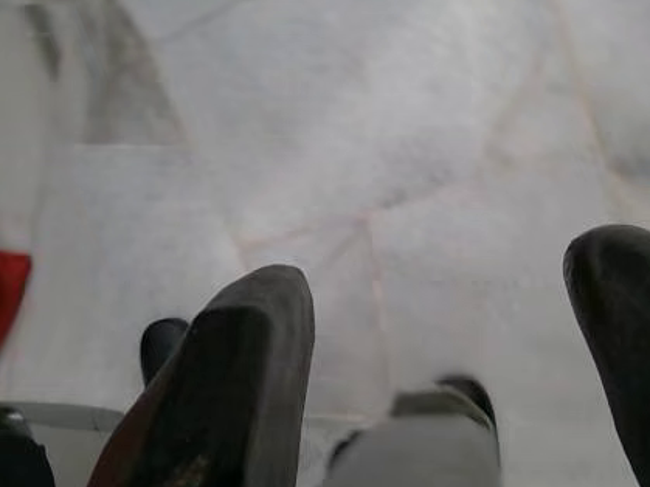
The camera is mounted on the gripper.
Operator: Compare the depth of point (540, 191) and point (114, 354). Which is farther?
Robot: point (114, 354)
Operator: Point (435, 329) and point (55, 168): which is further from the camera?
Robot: point (55, 168)
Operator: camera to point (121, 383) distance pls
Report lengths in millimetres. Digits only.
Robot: 699
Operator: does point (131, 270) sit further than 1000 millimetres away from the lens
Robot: no
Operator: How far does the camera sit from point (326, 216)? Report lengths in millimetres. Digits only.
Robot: 648
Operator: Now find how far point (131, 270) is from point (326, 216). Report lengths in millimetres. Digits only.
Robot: 227
